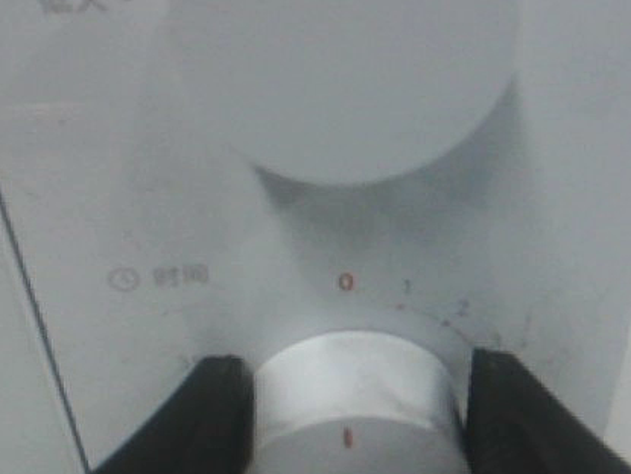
**Question:** what depth is point (621, 394) at
**Answer:** 27.7 centimetres

**Question:** Note to self: check how much farther point (309, 394) is from the camera than point (332, 93).
**Answer:** 3.3 centimetres

**Question:** Measure how far point (347, 398) and point (621, 394) are from each other.
**Answer:** 20.1 centimetres

**Question:** Which is closer: point (228, 260), point (546, 427)?
**Answer:** Point (546, 427)

**Question:** Please estimate how far point (332, 93) lies from point (382, 196).
**Answer:** 3.0 centimetres

**Question:** Give me the depth of point (382, 196).
**Answer:** 10.7 centimetres

**Question:** Quick one: depth of point (347, 398)?
**Answer:** 11.1 centimetres

